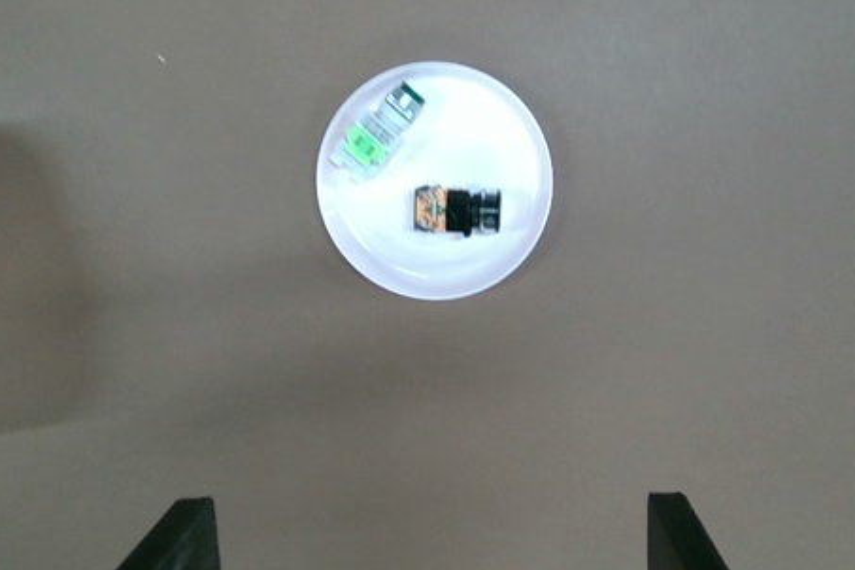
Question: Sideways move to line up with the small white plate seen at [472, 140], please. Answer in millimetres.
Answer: Right by 9 millimeters.

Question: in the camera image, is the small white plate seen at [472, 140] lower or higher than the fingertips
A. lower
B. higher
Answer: B

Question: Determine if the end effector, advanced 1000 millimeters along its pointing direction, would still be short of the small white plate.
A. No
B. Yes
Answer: A

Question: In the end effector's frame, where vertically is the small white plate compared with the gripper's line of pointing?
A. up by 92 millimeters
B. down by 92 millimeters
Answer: A

